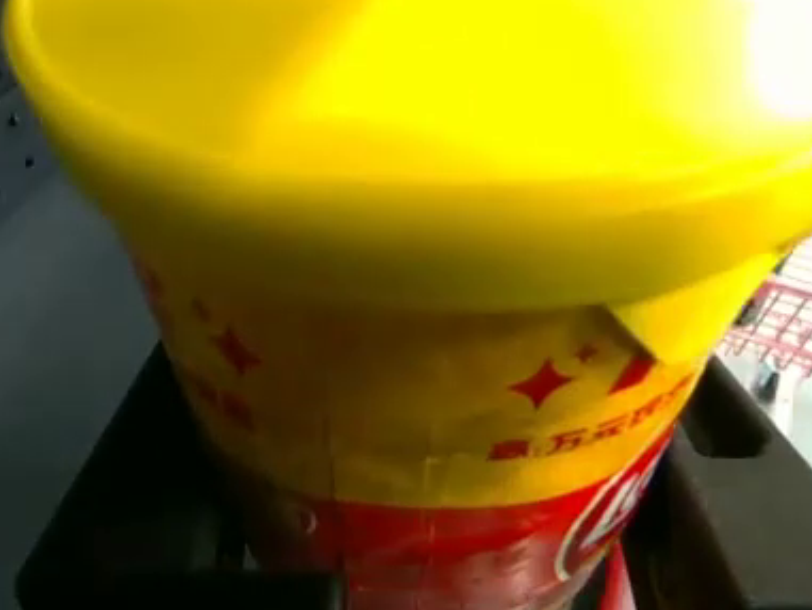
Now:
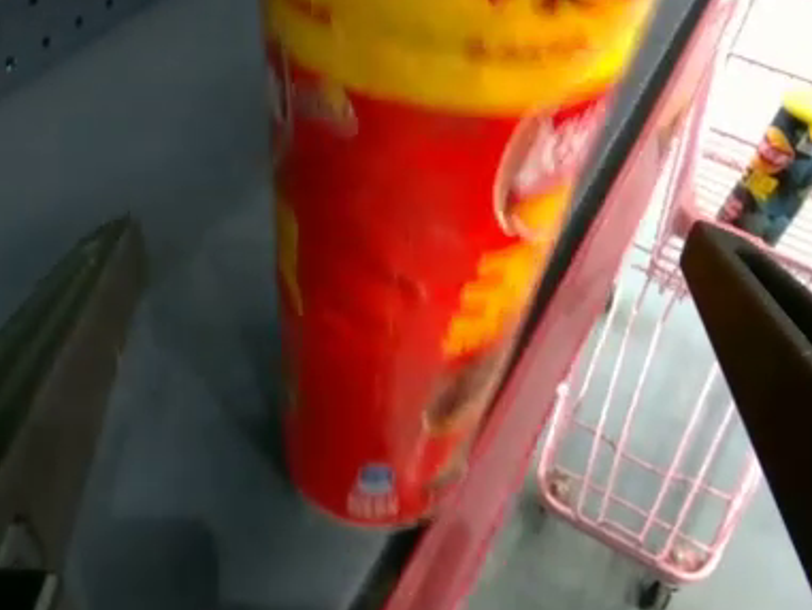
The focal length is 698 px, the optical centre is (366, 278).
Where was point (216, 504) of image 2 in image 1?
out of view
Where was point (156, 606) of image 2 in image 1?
out of view
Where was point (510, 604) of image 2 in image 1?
out of view
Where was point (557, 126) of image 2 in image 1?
moved
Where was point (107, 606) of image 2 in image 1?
out of view
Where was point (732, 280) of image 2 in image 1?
on the gripper
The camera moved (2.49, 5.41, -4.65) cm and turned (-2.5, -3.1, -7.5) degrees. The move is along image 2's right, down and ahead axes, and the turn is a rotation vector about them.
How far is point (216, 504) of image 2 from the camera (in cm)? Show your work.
Match in image 1: out of view, so can't triangulate
Depth ≈ 23.1 cm
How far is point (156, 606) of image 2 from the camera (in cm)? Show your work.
Match in image 1: out of view, so can't triangulate
Depth ≈ 21.0 cm
